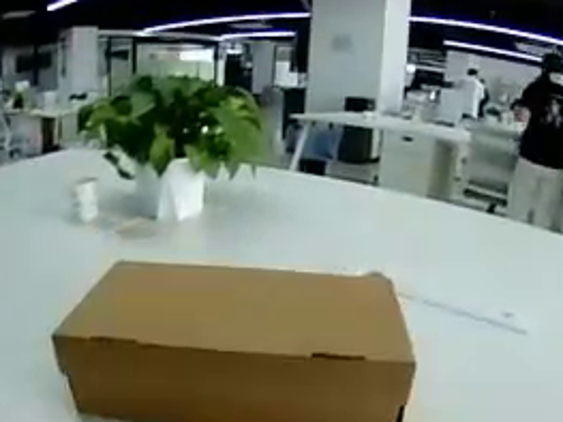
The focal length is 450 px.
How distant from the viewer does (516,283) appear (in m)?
0.687

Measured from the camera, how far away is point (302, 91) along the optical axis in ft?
19.847

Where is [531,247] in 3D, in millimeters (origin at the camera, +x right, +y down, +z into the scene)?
(545, 58, 878)

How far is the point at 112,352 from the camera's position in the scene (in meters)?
0.330

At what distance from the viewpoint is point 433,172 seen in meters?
3.288

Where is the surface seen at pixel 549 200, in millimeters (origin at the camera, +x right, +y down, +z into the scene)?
(1740, -147, 2601)

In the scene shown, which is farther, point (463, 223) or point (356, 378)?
point (463, 223)

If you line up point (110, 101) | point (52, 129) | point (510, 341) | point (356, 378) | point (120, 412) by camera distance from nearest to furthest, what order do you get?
point (356, 378) < point (120, 412) < point (510, 341) < point (110, 101) < point (52, 129)

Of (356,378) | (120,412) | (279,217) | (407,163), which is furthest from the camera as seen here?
(407,163)

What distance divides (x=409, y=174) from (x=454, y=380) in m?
3.043

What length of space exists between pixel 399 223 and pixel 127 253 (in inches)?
22.03

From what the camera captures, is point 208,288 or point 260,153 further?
point 260,153

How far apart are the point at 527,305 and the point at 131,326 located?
1.876 feet

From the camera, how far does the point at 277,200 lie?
1075 mm

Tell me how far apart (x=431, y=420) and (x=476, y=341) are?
6.82 inches

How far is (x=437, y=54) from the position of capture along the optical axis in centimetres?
629.3

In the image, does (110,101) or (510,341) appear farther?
(110,101)

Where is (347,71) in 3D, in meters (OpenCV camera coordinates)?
(0.836, -1.831, 5.632)

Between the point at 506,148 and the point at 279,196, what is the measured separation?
243.7cm

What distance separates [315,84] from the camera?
19.146 ft

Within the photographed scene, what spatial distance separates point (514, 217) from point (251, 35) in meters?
4.781

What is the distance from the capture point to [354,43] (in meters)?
5.538

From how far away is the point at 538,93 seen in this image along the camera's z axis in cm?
254.7
